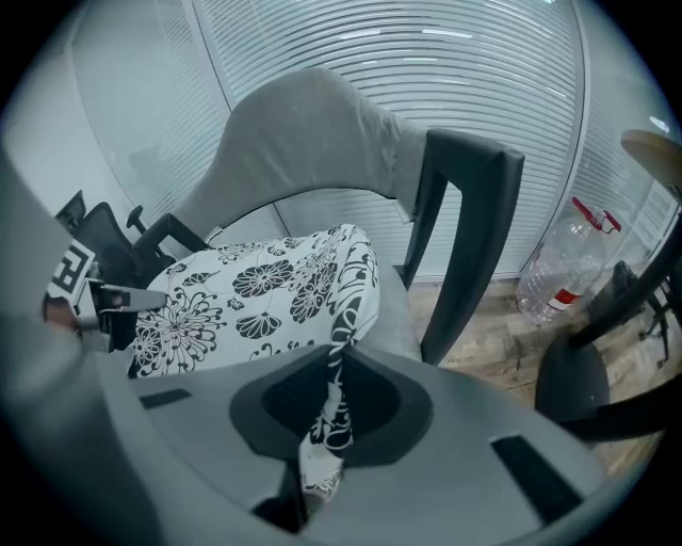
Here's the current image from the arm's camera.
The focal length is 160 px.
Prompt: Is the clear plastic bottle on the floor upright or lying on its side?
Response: The clear plastic bottle is standing upright.

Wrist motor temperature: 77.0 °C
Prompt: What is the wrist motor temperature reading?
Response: 77.0 °C

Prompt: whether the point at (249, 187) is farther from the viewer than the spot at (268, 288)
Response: yes

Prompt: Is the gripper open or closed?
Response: The gripper is closed on the patterned cloth.

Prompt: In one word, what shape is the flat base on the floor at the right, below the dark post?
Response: Round

